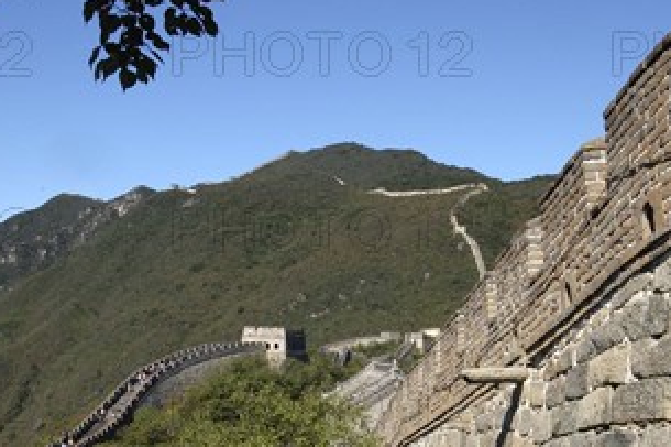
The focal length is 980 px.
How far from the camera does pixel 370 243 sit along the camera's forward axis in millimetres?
74024

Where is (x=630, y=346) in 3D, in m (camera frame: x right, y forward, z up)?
(1.30, 4.23, -0.54)

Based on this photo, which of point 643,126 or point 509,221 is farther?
point 509,221

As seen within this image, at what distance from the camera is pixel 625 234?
175 inches

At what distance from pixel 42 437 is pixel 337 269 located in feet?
93.7

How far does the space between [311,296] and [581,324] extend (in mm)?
65560

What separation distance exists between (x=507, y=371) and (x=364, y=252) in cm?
6693

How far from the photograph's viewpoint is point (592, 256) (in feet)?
16.0

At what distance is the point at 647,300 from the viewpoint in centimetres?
411

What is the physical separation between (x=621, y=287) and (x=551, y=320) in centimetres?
100

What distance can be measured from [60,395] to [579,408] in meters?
70.8

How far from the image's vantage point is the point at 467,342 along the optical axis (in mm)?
7930

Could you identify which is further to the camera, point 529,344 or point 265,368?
point 265,368

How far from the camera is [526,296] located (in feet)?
20.0

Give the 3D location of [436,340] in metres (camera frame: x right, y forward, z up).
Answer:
(0.98, 9.34, -1.12)

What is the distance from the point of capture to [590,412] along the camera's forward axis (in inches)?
181

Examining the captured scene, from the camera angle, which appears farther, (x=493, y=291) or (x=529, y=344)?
(x=493, y=291)

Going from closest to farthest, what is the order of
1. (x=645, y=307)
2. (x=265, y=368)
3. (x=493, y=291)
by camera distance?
(x=645, y=307) < (x=493, y=291) < (x=265, y=368)

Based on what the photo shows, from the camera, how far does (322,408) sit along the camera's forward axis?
14504 mm

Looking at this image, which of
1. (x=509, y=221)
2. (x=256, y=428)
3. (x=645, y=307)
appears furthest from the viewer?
(x=509, y=221)

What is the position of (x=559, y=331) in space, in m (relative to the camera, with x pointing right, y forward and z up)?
(1.22, 5.27, -0.59)

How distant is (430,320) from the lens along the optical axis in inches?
2210

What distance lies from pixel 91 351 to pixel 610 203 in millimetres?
77011
